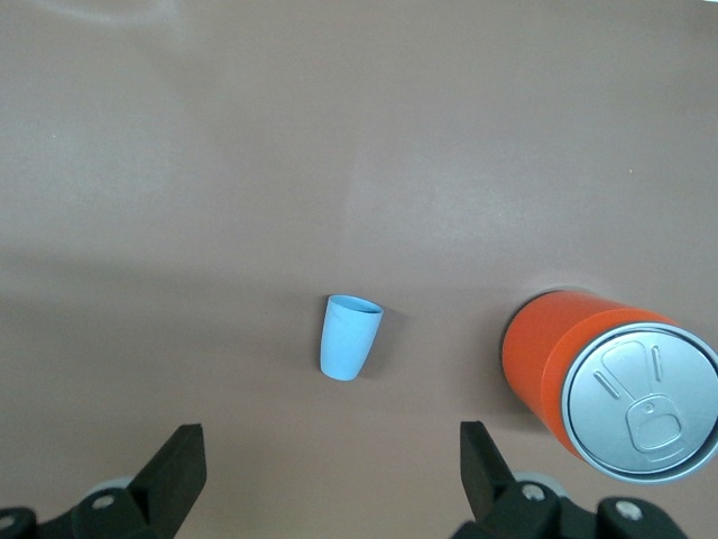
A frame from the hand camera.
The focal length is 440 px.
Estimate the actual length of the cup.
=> about 12.0 centimeters
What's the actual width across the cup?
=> about 7.4 centimeters
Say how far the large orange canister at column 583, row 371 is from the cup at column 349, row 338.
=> about 28.5 centimeters
